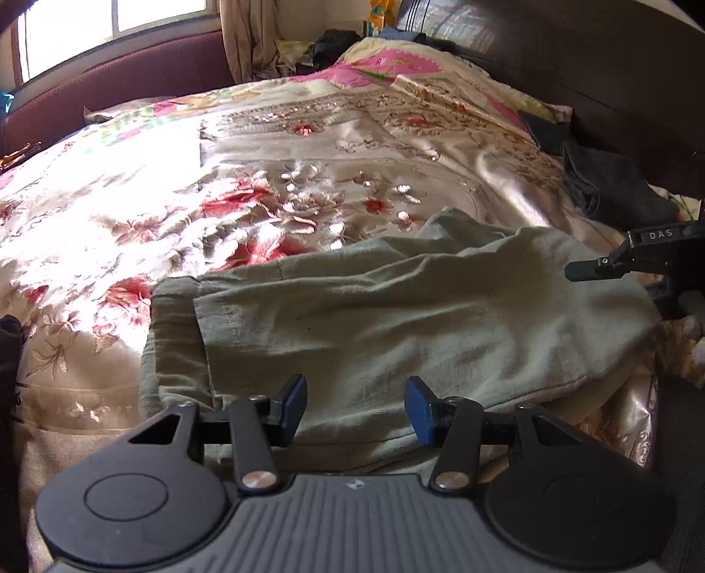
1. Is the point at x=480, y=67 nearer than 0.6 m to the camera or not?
No.
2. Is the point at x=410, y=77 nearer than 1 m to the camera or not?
Yes.
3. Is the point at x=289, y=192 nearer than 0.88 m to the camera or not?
Yes.
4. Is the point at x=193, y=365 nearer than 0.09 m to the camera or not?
No.
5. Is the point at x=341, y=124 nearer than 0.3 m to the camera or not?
No.
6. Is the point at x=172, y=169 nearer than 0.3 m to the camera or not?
No.
